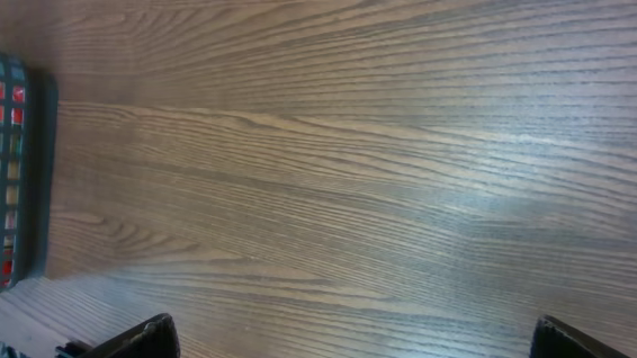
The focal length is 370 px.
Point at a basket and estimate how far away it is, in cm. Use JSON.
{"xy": [26, 90], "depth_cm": 51.8}
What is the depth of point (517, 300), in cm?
30.8
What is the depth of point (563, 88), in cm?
29.1
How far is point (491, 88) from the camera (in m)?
0.313
